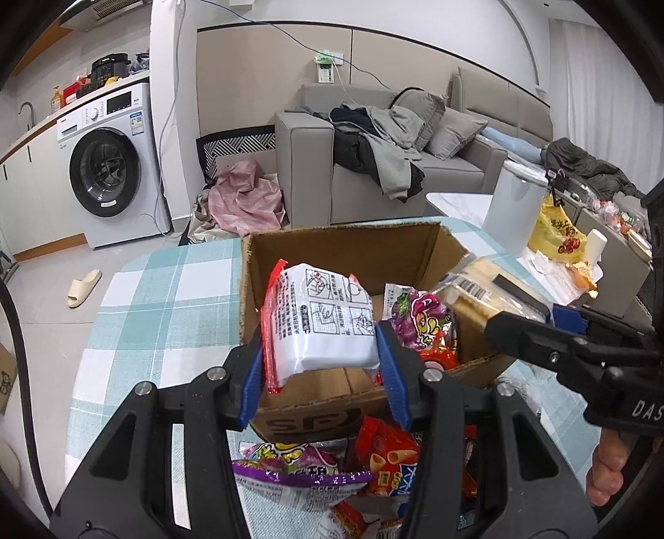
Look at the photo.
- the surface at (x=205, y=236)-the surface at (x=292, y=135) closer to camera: The surface at (x=292, y=135)
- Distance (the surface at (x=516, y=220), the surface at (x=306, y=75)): 176 centimetres
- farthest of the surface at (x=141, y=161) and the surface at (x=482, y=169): The surface at (x=482, y=169)
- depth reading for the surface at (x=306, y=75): 157 centimetres
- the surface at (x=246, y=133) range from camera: 173 centimetres
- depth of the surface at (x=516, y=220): 61 centimetres
